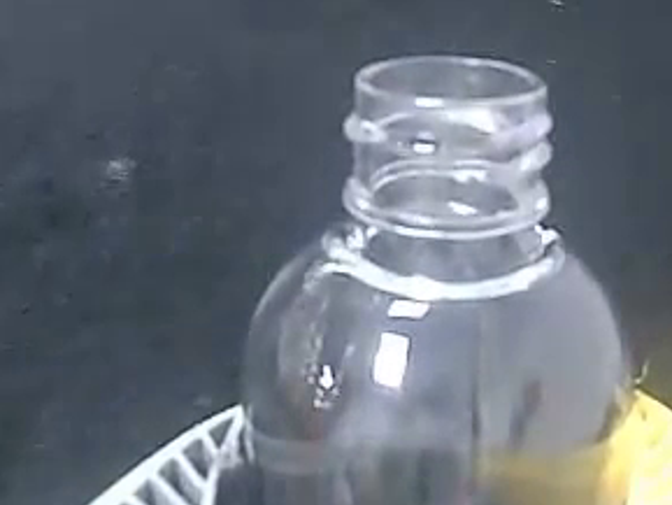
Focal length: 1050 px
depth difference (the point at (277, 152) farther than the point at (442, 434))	23.0 cm
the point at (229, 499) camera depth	11.0 cm
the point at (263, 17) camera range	38.0 cm
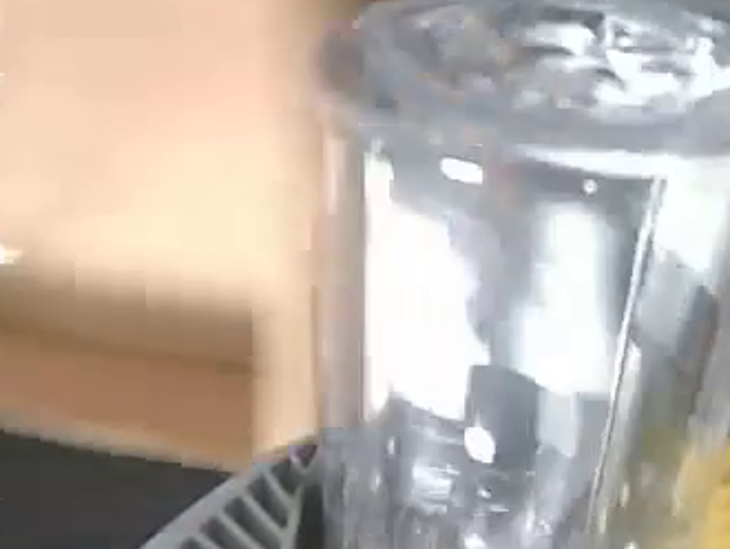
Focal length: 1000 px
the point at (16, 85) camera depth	28.0 cm
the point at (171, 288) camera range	28.2 cm
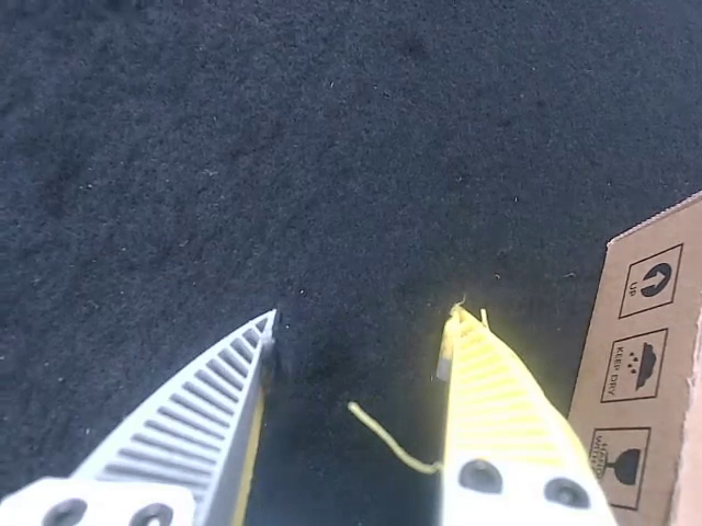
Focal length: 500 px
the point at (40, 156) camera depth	16.9 cm
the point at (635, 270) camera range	17.2 cm
